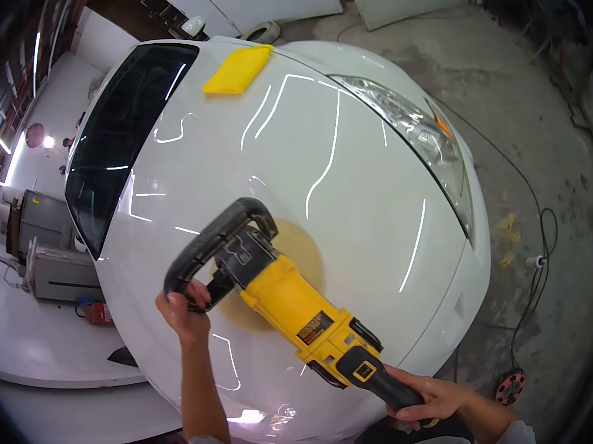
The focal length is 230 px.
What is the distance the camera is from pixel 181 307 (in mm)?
227

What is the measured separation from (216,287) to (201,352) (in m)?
0.11

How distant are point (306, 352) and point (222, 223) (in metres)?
0.18

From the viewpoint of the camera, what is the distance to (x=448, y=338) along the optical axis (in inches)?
18.46

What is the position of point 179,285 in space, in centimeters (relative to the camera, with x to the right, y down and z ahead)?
(-13.6, 7.4, 23.2)

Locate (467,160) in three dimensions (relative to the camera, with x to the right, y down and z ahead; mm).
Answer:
(482, -173, 492)

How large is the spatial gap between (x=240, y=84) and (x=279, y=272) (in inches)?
21.63

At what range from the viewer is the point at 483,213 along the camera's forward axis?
0.49 metres

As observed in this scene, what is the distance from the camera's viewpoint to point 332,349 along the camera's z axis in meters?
0.24

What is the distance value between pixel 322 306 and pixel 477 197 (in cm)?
54.8

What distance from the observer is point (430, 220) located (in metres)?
0.76

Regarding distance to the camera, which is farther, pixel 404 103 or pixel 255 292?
pixel 404 103

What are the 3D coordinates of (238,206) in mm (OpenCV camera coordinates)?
(-64, -18, 248)

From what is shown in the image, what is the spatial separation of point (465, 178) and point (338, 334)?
0.54 metres

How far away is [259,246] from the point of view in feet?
1.01

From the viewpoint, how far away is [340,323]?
0.844 feet

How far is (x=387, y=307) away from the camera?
91.8 centimetres

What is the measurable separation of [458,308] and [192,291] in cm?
61.1

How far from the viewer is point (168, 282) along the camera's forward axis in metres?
0.23
